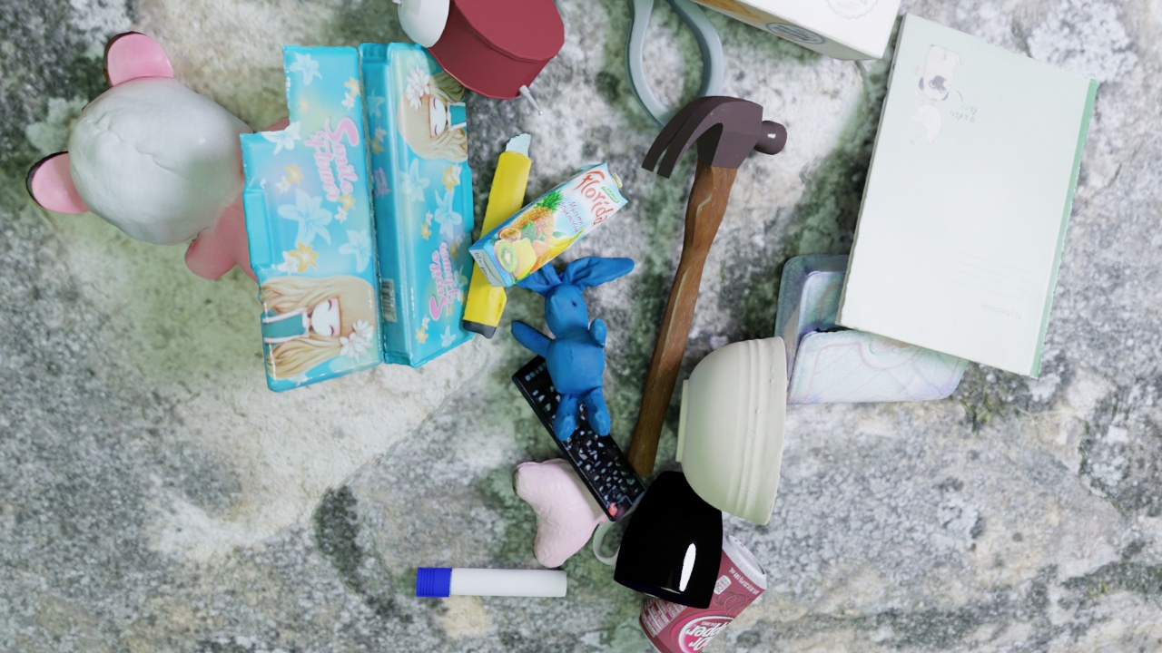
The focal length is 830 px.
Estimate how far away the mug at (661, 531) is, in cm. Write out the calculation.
Edges: (682, 473), (644, 593)
Physical size ≈ 11.0 cm
Size in the image = sqrt((682 - 644)^2 + (593 - 473)^2) = 126 px
Depth = focal length * physical size / size in the image = 830 * 11.0 / 126 = 72.5 cm
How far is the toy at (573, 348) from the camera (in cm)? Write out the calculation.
Edges: (588, 256), (560, 440)
Physical size ≈ 14.7 cm
Size in the image = sqrt((588 - 560)^2 + (440 - 256)^2) = 186 px
Depth = focal length * physical size / size in the image = 830 * 14.7 / 186 = 65.6 cm
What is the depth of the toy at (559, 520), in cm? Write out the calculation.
Edges: (526, 461), (559, 566)
Physical size ≈ 9.5 cm
Size in the image = sqrt((559 - 526)^2 + (566 - 461)^2) = 110 px
Depth = focal length * physical size / size in the image = 830 * 9.5 / 110 = 71.7 cm
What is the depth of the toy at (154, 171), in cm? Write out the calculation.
Edges: (28, 177), (254, 277)
Physical size ≈ 17.8 cm
Size in the image = sqrt((254 - 28)^2 + (277 - 177)^2) = 247 px
Depth = focal length * physical size / size in the image = 830 * 17.8 / 247 = 59.8 cm
